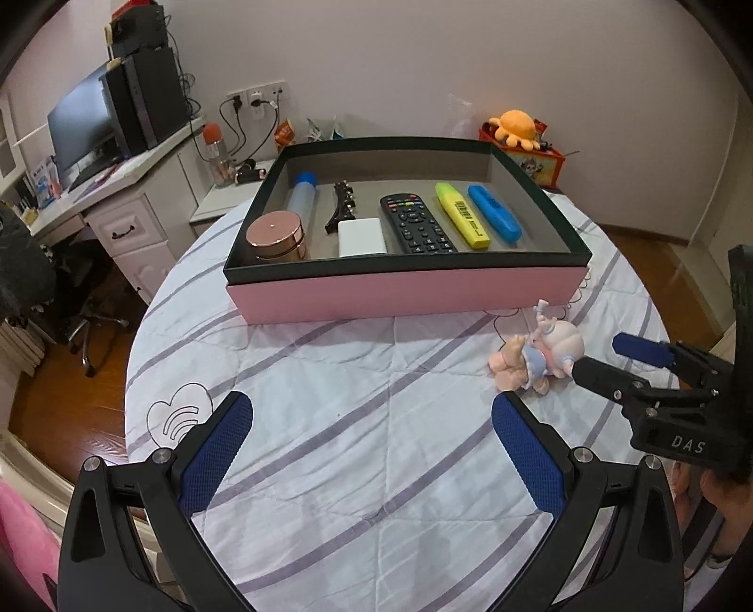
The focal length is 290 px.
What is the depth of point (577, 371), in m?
0.14
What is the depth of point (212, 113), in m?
0.85
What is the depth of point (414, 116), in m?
0.95
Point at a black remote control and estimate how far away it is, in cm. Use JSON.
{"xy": [417, 224], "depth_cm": 26.1}
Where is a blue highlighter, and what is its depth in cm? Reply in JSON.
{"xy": [494, 212], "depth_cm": 27.2}
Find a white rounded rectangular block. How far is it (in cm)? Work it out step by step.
Pixel: (363, 238)
Edges: (338, 239), (383, 235)
Span in the image = sqrt((383 - 338)**2 + (239 - 235)**2) = 45 px
Actual span ~ 3.8 cm
Distance = focal length * actual span / span in the image = 290 * 3.8 / 45 = 24.5 cm
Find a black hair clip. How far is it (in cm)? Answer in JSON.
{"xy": [341, 207], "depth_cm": 28.6}
